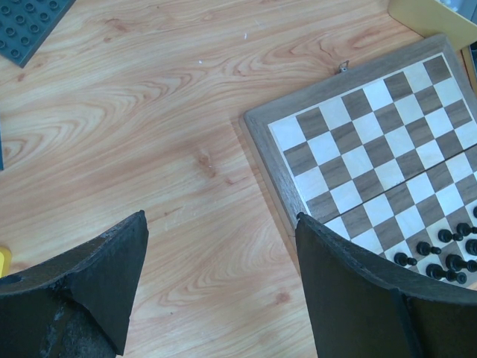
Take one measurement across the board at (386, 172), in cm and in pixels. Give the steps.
Actual span ≈ 24.0 cm
Endpoints: (345, 72), (425, 267)
Apparent span = √((425 - 345)² + (267 - 72)²) = 211 px
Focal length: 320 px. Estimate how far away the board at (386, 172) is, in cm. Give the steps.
Distance from the camera = focal length · actual span / apparent span = 320 · 24.0 / 211 = 36.4 cm
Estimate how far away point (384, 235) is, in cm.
35.8
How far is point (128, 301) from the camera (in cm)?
12.1
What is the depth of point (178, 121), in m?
0.354
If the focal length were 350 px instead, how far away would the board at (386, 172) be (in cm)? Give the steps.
Distance from the camera = focal length · actual span / apparent span = 350 · 24.0 / 211 = 39.8 cm
